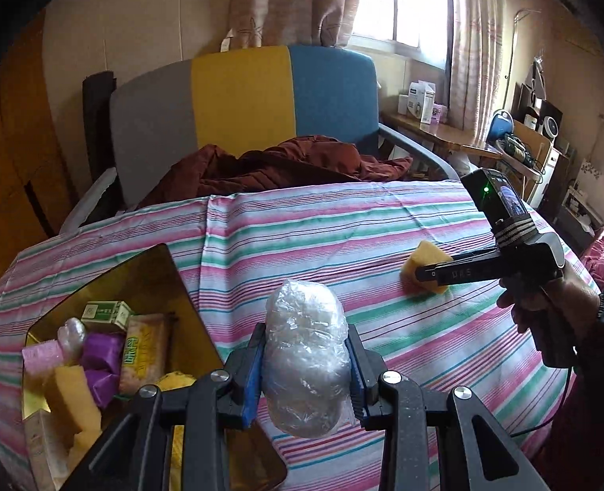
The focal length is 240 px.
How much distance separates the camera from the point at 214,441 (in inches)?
1.69

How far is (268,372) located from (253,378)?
0.41 inches

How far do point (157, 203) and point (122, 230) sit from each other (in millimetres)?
133

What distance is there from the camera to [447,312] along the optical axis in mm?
254

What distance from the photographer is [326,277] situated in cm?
29.5

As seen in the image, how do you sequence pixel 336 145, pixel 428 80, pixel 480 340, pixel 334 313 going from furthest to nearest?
pixel 428 80 > pixel 336 145 > pixel 480 340 > pixel 334 313

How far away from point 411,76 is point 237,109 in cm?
106.5

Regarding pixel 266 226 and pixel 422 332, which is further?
pixel 266 226

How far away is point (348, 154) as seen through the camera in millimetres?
580

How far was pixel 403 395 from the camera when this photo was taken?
2.38 inches

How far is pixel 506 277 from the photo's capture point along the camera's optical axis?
6.20 inches

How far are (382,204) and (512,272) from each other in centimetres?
29.8

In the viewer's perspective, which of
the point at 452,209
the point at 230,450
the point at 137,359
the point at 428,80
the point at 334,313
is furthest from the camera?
the point at 428,80

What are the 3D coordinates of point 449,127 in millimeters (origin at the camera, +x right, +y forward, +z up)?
(861, 1125, 720)

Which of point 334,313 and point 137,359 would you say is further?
point 137,359

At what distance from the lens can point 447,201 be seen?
0.463 metres

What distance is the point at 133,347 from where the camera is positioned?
0.623 ft

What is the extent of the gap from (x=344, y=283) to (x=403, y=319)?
83 millimetres

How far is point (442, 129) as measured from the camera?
1046 millimetres

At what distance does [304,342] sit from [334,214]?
328 millimetres

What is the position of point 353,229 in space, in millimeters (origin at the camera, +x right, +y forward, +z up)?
(79, 371, 25)

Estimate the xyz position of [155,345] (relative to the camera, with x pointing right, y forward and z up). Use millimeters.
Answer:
(-150, 198, -98)
